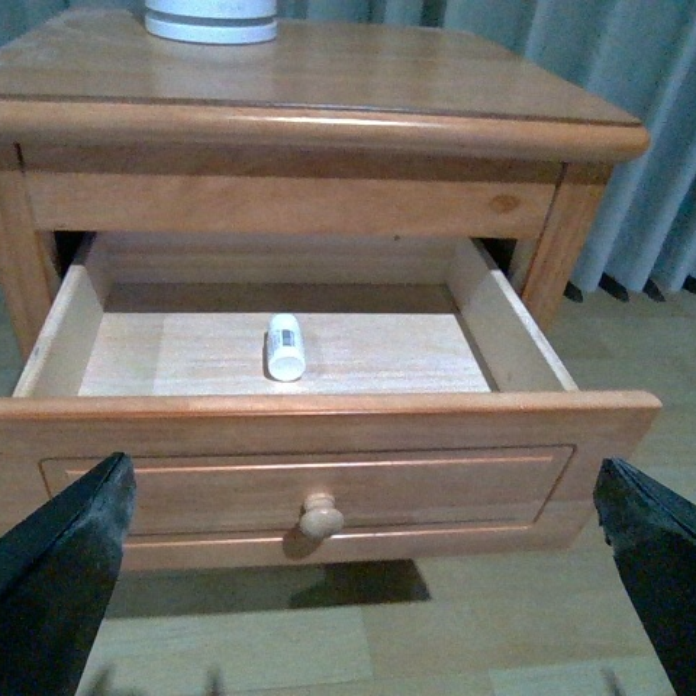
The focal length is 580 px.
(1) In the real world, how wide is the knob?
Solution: 2.3cm
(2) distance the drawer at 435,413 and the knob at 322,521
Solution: 8.5cm
